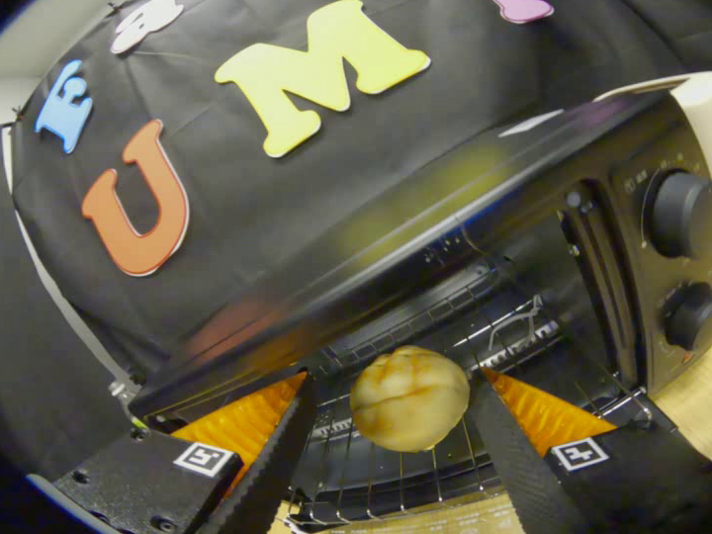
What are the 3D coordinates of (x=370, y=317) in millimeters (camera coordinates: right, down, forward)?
(4, 16, 87)

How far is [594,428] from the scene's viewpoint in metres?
0.07

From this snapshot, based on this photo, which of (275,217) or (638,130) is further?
(275,217)

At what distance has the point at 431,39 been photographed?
16.26 inches

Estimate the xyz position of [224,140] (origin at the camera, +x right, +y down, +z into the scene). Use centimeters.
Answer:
(-23.6, -24.9, 49.6)

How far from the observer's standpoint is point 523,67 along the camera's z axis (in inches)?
15.67

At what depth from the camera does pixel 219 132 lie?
496mm

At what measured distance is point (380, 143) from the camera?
0.46 metres

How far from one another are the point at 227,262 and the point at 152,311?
0.754 feet

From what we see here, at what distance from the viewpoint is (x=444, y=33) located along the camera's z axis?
0.41 meters

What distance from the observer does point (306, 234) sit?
1.617 feet

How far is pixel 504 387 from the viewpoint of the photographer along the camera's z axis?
0.376ft

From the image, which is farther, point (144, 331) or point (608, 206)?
point (144, 331)

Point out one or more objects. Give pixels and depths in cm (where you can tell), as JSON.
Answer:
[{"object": "round pale-brown bun", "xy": [408, 398], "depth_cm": 13.4}, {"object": "toaster oven", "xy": [443, 219], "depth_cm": 7.9}, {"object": "wire rack", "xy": [458, 480]}]

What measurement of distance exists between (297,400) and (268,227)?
41.7 cm

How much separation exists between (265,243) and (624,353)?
0.49 metres

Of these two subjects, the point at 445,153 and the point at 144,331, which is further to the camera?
the point at 144,331

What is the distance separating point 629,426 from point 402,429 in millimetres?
97
